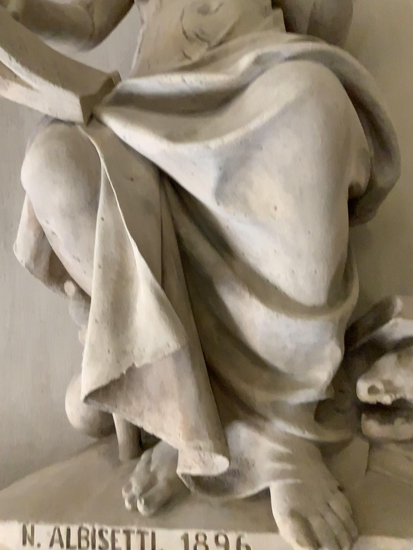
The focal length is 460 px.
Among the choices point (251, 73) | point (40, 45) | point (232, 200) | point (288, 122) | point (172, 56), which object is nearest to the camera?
point (288, 122)

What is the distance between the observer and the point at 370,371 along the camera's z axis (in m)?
1.31

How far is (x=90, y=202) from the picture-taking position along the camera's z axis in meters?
1.17

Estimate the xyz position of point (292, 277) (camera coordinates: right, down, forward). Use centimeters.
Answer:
(21, 1, 112)

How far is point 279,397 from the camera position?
123 centimetres

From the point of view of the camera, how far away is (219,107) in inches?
48.0

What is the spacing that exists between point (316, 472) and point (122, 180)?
0.90 metres

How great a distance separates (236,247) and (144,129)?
1.20ft

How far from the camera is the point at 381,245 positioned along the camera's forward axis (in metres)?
2.09

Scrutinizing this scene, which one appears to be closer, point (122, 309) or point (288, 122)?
point (288, 122)

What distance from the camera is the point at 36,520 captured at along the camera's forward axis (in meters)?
1.26

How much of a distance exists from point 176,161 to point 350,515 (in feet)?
3.16

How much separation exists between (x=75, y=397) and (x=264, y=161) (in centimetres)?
110

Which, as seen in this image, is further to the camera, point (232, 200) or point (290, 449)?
point (290, 449)

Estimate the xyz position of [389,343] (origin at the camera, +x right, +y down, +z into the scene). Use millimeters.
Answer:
(537, 208, 1361)

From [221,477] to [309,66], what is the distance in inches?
42.9

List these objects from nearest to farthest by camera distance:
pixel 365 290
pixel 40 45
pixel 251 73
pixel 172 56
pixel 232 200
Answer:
pixel 232 200
pixel 251 73
pixel 40 45
pixel 172 56
pixel 365 290

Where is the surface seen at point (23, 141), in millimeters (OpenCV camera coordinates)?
(-934, -670, 2346)

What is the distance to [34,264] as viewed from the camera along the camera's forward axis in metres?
1.59

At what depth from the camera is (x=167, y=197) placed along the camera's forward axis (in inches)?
47.0

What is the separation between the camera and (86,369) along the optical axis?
41.8 inches

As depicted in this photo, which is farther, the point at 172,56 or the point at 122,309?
the point at 172,56

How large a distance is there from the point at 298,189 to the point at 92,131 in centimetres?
57
